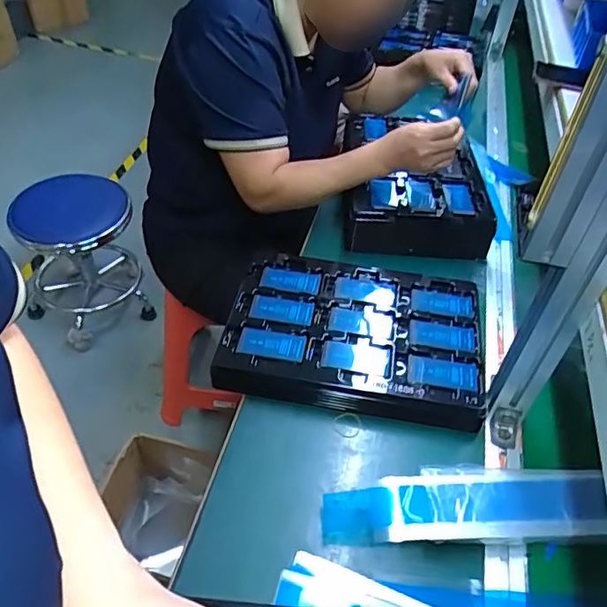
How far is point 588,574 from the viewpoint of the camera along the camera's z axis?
0.534 m

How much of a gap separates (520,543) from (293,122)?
28.17 inches

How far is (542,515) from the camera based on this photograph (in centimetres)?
54.5

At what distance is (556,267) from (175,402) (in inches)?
42.12

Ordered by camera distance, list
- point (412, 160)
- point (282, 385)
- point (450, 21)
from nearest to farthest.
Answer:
point (282, 385) → point (412, 160) → point (450, 21)

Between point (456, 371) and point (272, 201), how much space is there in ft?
1.405

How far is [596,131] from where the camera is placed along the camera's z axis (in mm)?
401

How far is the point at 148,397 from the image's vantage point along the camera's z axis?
145.7 cm

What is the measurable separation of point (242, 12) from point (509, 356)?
62.4 centimetres

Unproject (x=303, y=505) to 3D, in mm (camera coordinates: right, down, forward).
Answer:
(0, 216, 572)

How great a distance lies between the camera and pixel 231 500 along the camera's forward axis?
1.899 ft

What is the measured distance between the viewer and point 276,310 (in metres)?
0.722

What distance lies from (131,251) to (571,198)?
1477 millimetres

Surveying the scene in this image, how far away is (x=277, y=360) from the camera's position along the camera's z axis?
2.188 ft

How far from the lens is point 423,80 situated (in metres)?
1.078

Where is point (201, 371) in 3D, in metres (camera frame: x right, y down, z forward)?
(-0.293, 0.197, 1.545)

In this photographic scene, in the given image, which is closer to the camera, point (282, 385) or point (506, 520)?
point (506, 520)

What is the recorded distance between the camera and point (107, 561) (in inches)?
10.56

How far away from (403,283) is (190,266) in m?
0.480

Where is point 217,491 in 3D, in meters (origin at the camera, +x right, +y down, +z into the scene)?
(-0.094, 0.206, 0.586)

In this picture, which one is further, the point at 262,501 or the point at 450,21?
the point at 450,21

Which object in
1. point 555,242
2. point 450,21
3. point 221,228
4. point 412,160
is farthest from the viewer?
point 450,21
